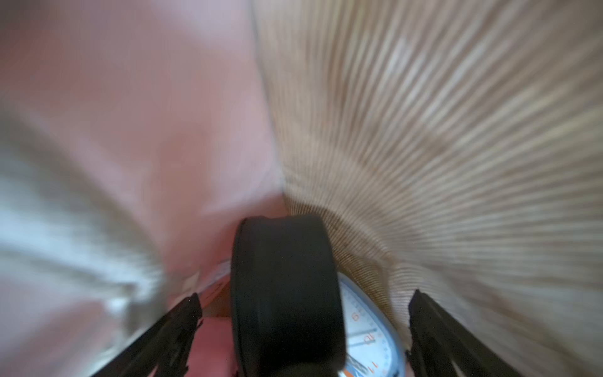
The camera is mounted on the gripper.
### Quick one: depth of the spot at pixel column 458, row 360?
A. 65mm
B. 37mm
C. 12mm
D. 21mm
A.

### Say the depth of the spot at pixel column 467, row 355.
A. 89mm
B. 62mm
B.

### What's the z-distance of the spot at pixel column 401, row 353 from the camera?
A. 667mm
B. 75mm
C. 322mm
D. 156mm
D.

